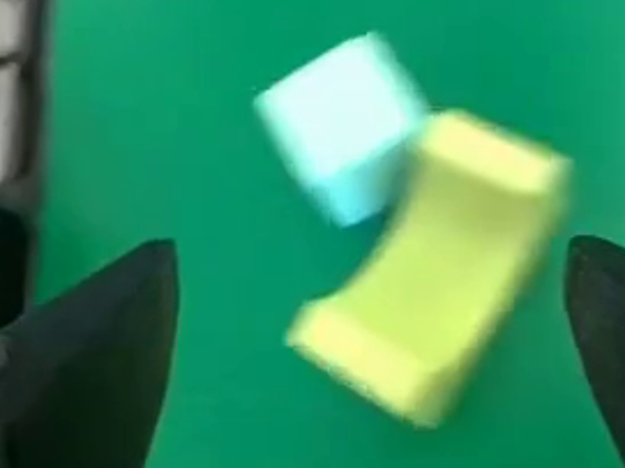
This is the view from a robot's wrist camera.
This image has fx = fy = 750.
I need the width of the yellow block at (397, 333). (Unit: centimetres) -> about 3.1 centimetres
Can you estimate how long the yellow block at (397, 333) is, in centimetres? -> about 6.1 centimetres
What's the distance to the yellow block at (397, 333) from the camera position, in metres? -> about 0.157 metres
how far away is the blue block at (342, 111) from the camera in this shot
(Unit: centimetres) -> about 17.4 centimetres
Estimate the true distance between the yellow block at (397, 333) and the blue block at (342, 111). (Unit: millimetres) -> about 51 millimetres
